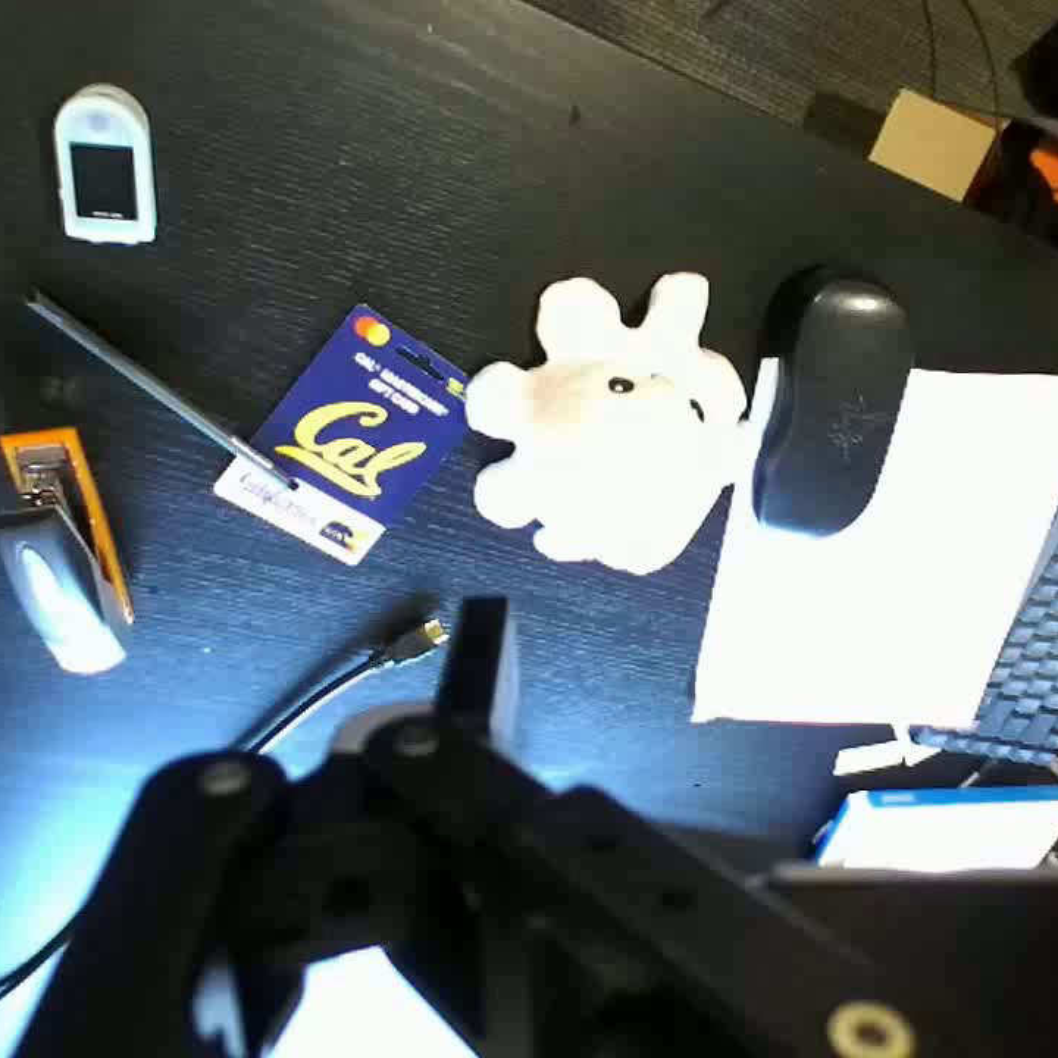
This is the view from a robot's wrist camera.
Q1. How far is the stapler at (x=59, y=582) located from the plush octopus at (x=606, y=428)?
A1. About 26.8 centimeters

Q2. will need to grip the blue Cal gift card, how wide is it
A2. About 9.1 centimeters

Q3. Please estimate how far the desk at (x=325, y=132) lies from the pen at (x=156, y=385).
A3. About 15.2 centimeters

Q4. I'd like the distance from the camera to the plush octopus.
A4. About 53.8 centimeters

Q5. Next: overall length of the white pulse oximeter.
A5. About 6.8 centimeters

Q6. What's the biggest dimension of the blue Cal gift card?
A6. About 13.5 centimeters

